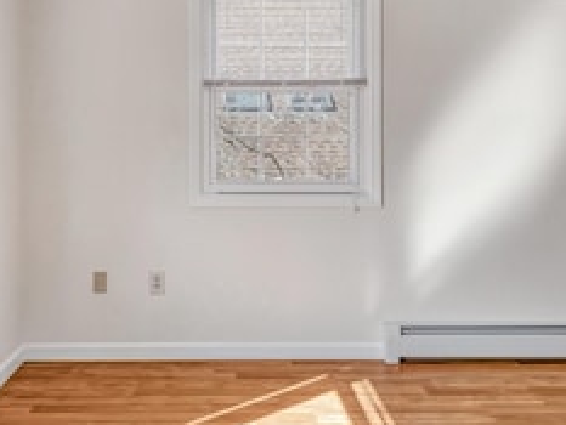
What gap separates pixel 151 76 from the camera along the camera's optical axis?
12.1 feet

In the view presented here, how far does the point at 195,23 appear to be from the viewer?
3679mm

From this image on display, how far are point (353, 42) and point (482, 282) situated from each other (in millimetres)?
1468

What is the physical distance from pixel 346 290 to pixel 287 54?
1.31 meters

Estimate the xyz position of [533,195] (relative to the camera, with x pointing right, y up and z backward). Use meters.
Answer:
(1.33, 0.11, -3.93)

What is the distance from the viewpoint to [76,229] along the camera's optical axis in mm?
3746

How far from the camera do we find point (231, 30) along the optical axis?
3750mm

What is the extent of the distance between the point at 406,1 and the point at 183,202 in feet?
5.30

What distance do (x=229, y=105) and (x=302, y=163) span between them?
51 cm

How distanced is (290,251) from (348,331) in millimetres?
531

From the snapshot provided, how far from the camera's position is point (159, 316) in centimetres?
381

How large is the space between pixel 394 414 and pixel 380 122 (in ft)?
4.89

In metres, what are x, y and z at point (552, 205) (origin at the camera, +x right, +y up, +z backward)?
(1.44, 0.06, -3.95)

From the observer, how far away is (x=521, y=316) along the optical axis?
3.98 meters

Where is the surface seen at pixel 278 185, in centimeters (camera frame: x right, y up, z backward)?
(-4, 15, -382)

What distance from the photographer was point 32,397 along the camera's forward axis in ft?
10.6

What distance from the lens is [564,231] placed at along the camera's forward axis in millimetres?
3968

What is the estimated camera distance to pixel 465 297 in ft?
12.9
